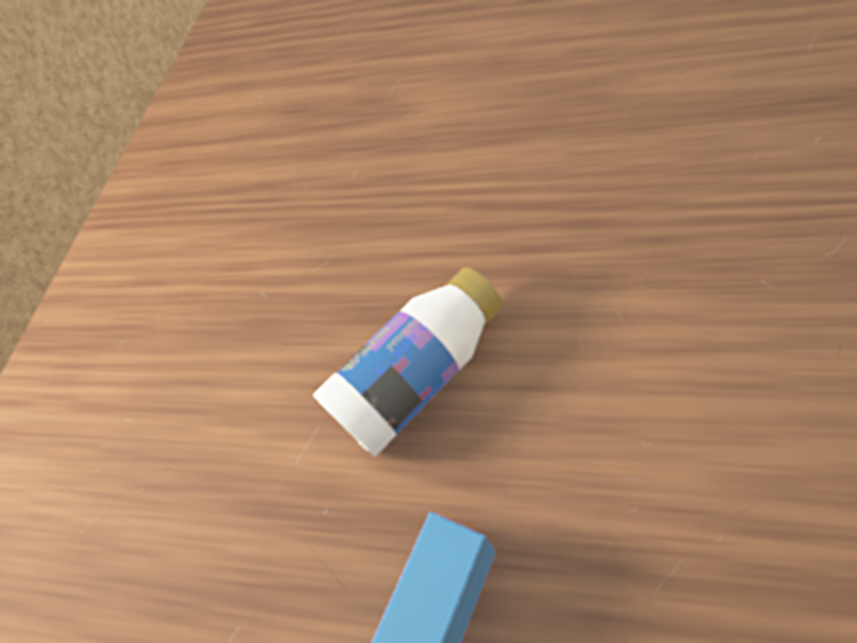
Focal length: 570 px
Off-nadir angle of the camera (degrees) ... 34
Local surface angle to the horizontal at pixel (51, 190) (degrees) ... 90
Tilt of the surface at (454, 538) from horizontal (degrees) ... 0
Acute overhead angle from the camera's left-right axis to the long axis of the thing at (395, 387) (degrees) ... 45
